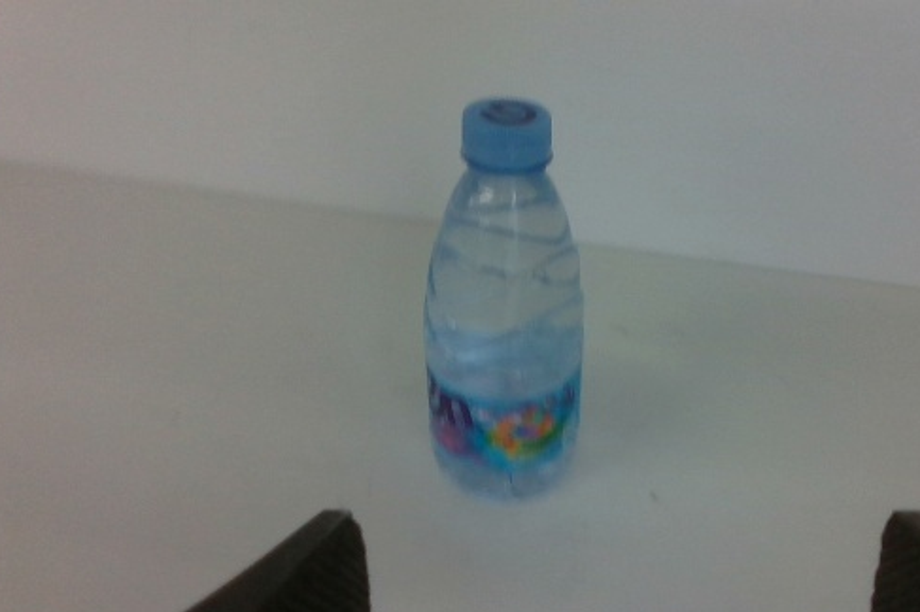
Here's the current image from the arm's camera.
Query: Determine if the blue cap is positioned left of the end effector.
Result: yes
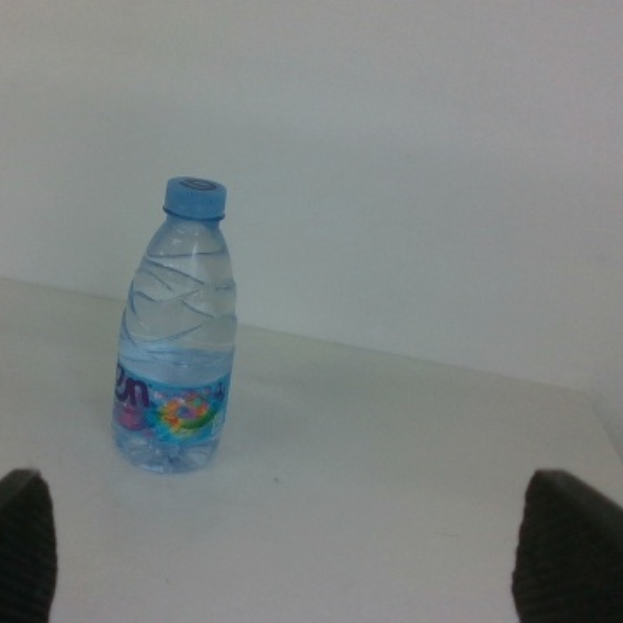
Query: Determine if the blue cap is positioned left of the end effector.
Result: yes
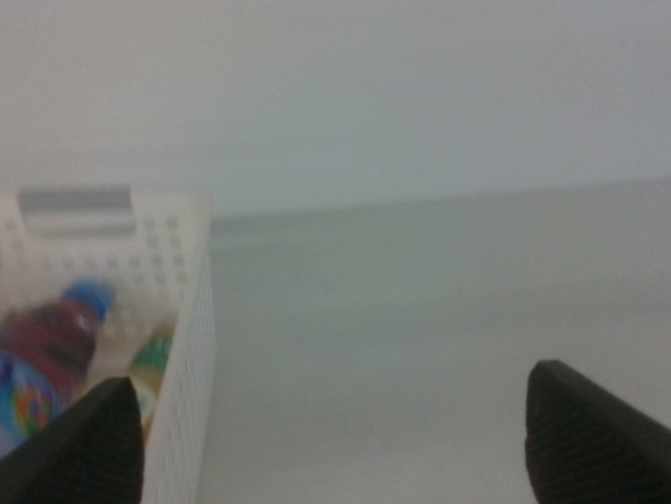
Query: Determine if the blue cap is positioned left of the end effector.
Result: yes
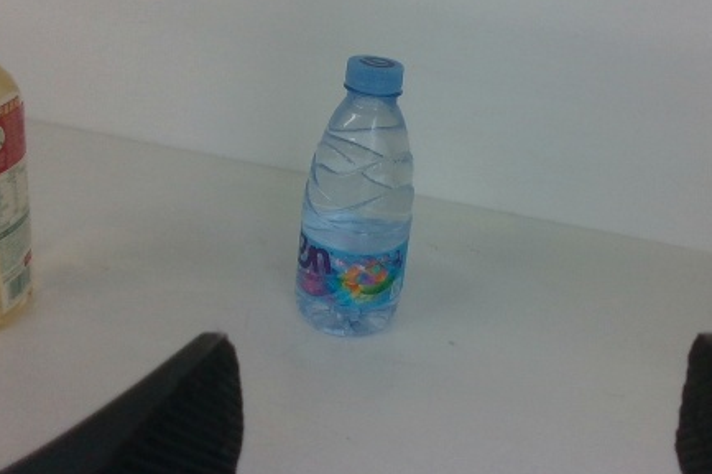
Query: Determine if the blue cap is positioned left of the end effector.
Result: yes
